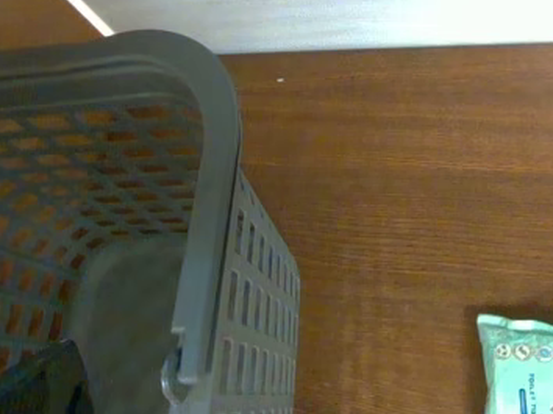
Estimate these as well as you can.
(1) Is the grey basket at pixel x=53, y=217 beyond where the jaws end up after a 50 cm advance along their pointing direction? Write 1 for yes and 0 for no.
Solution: 0
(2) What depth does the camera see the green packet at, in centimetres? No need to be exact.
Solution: 40 cm
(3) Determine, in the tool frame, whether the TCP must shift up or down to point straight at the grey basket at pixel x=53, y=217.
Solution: down
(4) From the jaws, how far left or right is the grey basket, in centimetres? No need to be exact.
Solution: left 26 cm
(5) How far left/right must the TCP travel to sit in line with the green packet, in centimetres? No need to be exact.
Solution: right 15 cm
